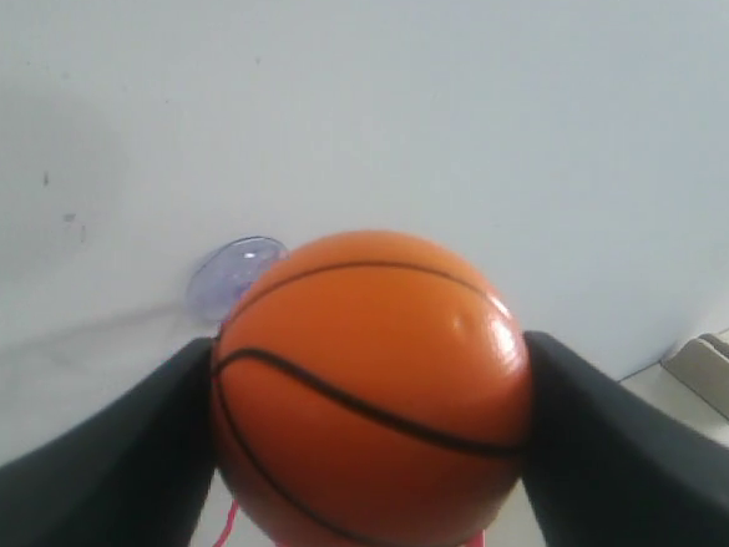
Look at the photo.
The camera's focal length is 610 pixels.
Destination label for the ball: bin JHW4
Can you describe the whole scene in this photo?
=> A large orange ball with black curved lines, like a toy basketball, sits at the lower centre, with dark blurry gripper parts on either side of it. Behind it is a pale surface with a few small dark marks and a translucent purplish round item. At the right edge there is part of a beige, box-like object.
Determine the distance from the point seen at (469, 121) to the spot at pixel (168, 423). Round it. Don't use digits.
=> seventeen centimetres
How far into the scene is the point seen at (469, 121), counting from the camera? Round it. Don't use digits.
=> twenty-two centimetres
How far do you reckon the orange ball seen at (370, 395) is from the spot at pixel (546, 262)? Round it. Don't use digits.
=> twenty-seven centimetres
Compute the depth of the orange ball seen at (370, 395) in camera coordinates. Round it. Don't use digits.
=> ten centimetres
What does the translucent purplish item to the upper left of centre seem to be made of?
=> Clear plastic or similar
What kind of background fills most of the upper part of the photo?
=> A plain, pale grey-white surface
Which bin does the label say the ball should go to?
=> Bin JHW4
